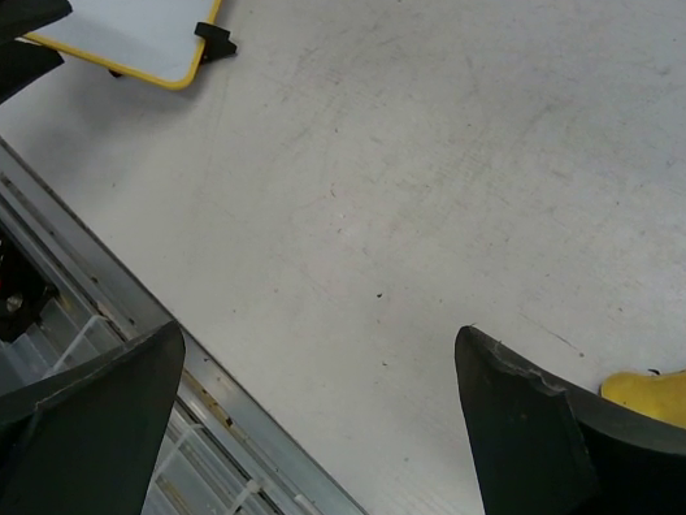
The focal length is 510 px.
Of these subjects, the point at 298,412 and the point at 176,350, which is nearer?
the point at 176,350

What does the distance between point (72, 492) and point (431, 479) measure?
0.253m

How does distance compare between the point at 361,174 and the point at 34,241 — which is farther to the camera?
the point at 34,241

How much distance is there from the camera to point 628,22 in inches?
14.14

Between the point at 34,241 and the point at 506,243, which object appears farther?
the point at 34,241

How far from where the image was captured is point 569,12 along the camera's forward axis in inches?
14.94

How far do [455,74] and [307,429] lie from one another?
11.23 inches

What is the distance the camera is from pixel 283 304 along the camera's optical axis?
0.381 meters

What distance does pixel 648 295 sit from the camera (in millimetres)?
293

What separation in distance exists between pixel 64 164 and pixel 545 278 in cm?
49.3

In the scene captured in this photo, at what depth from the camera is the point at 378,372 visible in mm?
336

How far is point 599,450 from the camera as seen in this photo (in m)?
0.068

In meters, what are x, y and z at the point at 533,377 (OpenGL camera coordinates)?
(0.038, -0.024, -0.101)

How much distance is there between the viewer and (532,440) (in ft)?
0.298

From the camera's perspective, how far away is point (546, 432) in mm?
85

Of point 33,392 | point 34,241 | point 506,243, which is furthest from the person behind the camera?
point 34,241

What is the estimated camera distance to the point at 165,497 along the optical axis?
0.364 meters

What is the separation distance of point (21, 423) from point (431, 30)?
42.1cm

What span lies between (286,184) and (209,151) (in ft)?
0.312

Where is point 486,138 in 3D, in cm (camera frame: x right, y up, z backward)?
(10.3, 8.5, -36.8)

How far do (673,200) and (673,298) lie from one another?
61mm

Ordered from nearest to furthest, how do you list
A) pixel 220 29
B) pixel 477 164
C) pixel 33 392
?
pixel 33 392, pixel 477 164, pixel 220 29

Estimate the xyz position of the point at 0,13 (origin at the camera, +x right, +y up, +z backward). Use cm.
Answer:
(-23.6, 16.7, -35.2)
